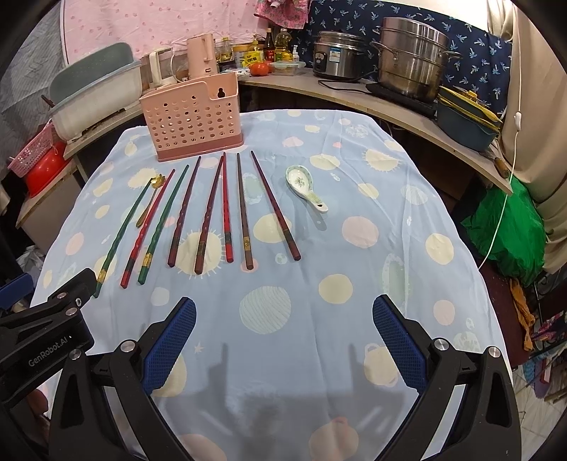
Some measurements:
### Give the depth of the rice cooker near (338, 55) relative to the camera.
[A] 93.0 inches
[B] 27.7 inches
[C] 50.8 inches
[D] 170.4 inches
B

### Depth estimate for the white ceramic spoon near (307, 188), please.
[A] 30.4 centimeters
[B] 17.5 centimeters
A

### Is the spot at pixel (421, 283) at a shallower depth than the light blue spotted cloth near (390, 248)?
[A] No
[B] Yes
B

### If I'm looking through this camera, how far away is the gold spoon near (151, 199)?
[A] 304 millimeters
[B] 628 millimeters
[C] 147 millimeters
A

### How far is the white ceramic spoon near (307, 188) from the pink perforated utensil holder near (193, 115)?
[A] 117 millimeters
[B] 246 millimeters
B

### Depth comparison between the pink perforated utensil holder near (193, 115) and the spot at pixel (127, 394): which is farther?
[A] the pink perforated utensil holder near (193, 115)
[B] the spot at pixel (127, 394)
A

